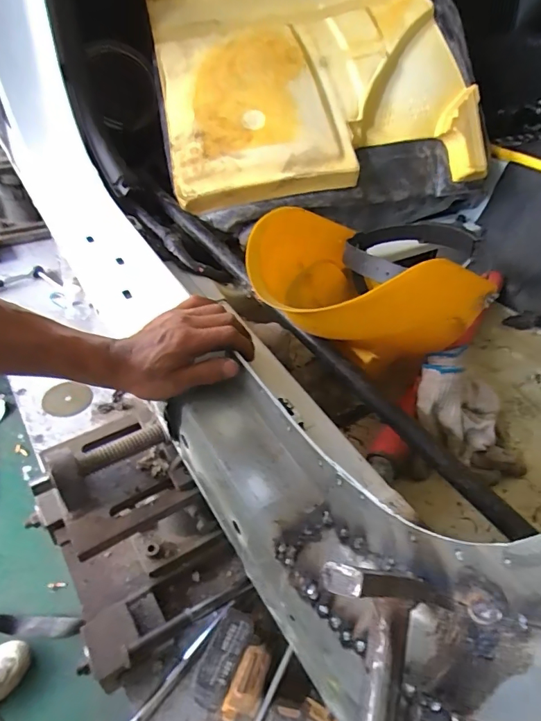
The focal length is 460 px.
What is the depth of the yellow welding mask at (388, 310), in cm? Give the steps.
Endpoints: (246, 246), (472, 325)
True span ≈ 31.1 cm
Span in the image = √((472 − 246)² + (325 − 246)²) = 239 px
Depth = focal length × true span ÷ span in the image = 460 × 31.1 ÷ 239 = 59.9 cm
